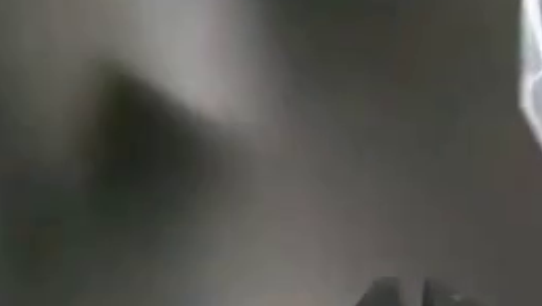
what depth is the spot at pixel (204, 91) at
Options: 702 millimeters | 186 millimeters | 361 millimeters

361 millimeters

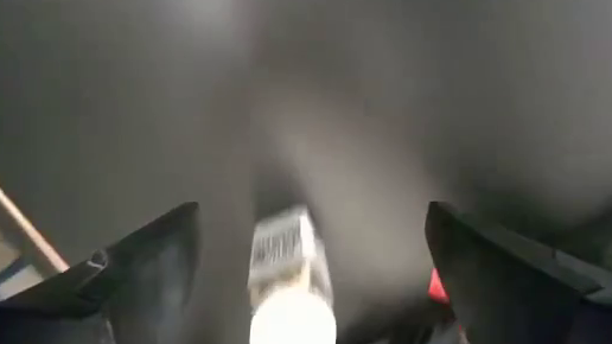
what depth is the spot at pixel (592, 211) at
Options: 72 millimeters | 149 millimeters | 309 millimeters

309 millimeters

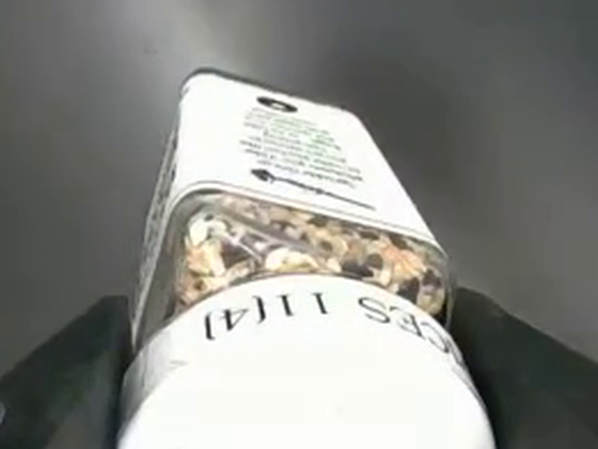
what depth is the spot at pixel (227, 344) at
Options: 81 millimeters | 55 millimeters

81 millimeters

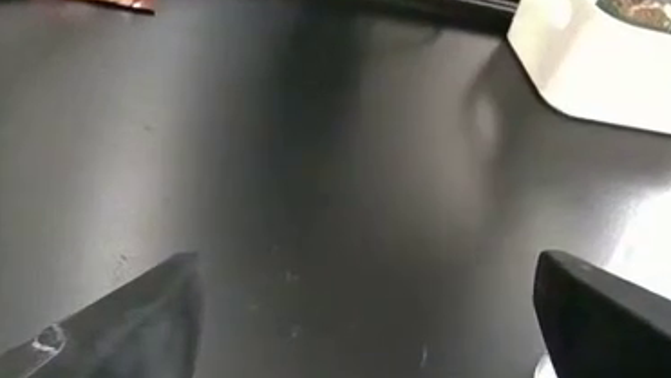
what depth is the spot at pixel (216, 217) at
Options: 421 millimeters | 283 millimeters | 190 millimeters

283 millimeters

